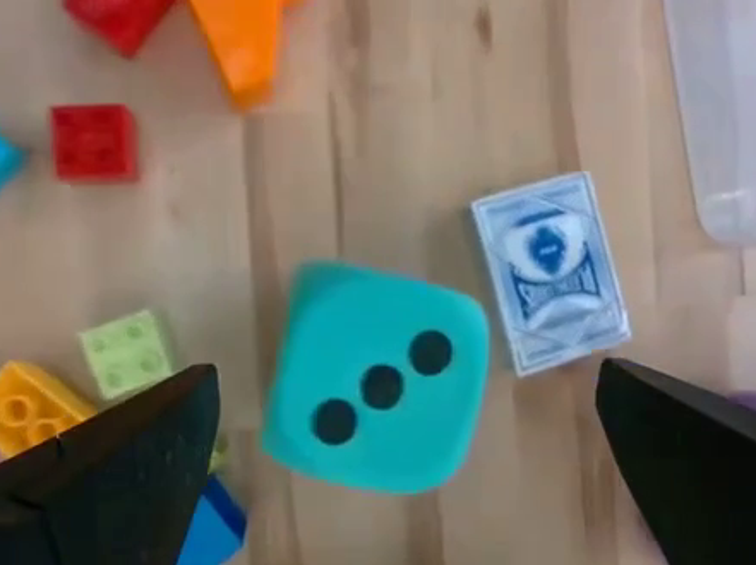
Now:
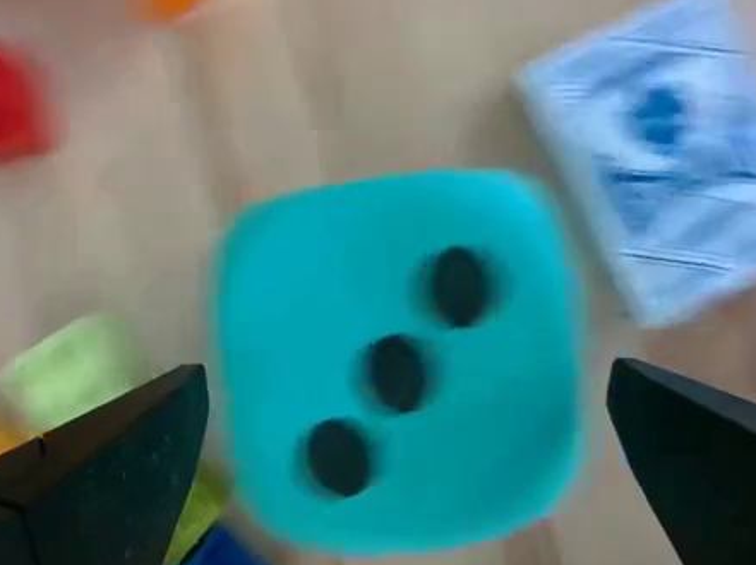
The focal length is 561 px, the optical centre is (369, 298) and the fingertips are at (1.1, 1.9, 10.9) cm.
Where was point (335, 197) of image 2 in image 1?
[373, 282]
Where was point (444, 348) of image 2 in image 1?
[412, 377]
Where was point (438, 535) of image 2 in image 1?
[381, 477]
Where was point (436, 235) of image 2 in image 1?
[425, 321]
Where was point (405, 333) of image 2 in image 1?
[393, 366]
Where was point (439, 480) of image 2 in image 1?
[390, 447]
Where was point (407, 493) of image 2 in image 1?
[367, 452]
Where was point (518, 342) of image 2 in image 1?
[455, 380]
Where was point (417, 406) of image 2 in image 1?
[387, 407]
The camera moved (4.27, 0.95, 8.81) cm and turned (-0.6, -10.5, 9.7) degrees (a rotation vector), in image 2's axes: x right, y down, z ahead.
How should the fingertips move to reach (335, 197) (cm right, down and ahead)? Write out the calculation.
In image 1: (373, 282)
Lens distortion: small
With the camera's turn undone = (373, 282) rotated by (0.6, 10.5, -9.7) degrees = (473, 267)
Parallax in x = 473 - 335 = 138 px
Pixels from centre = 473 - 369 = 104 px
Depth = (focal length * move right - pixels from centre * move ahead) / parallax = (561 * 4.27 - 104 * 8.81) / 138 = (2395.47 - 916.24) / 138 = 1479.23 / 138 = 10.7 cm
Right of the camera = (x - centre x) * depth / focal length = (335 - 369) * 10.7 / 561 = -0.6 cm
Down from the camera = (y - centre y) * depth / focal length = (197 - 298) * 10.7 / 561 = -1.9 cm
Offset = (right, down, depth) - fingertips = (-0.6, -1.9, 10.7) - (1.1, 1.9, 10.9) = (-1.7, -3.8, -0.2) cm
Would the fingertips close on that exact spot? no
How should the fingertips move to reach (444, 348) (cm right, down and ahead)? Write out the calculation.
In image 1: (412, 377)
Lens distortion: small
With the camera's turn undone = (412, 377) rotated by (0.6, 10.5, -9.7) degrees = (530, 356)
Parallax in x = 530 - 444 = 86 px
Pixels from centre = 530 - 369 = 161 px
Depth = (focal length * move right - pixels from centre * move ahead) / parallax = (561 * 4.27 - 161 * 8.81) / 86 = (2395.47 - 1418.41) / 86 = 977.06 / 86 = 11.4 cm
Right of the camera = (x - centre x) * depth / focal length = (444 - 369) * 11.4 / 561 = 1.5 cm
Down from the camera = (y - centre y) * depth / focal length = (348 - 298) * 11.4 / 561 = 1.0 cm
Offset = (right, down, depth) - fingertips = (1.5, 1.0, 11.4) - (1.1, 1.9, 10.9) = (0.4, -0.9, 0.5) cm
Would the fingertips close on that exact spot? maybe
